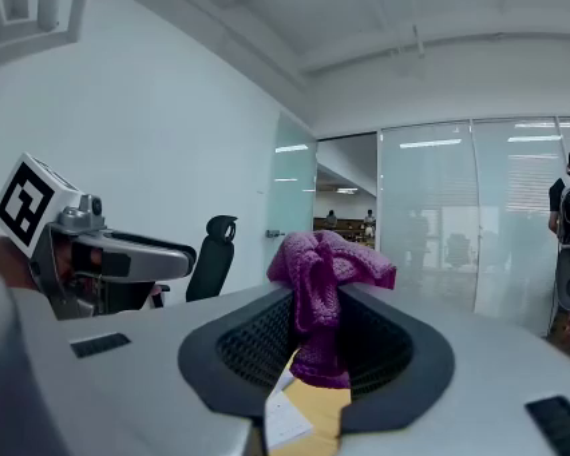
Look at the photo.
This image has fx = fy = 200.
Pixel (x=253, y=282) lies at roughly 1.9 metres from the camera.
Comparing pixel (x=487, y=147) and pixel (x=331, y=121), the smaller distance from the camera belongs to pixel (x=487, y=147).
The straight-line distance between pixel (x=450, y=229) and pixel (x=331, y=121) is 2.0 metres.
